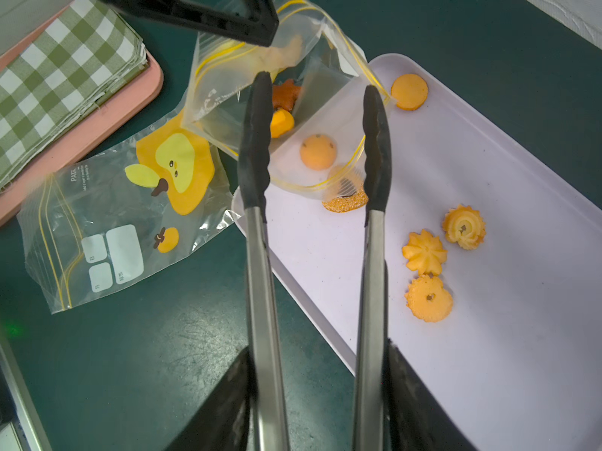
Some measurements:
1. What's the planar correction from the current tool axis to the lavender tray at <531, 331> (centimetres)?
It's 19.9cm to the right and 10.5cm down in the gripper's frame.
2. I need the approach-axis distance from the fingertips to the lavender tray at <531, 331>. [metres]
0.107m along the approach axis.
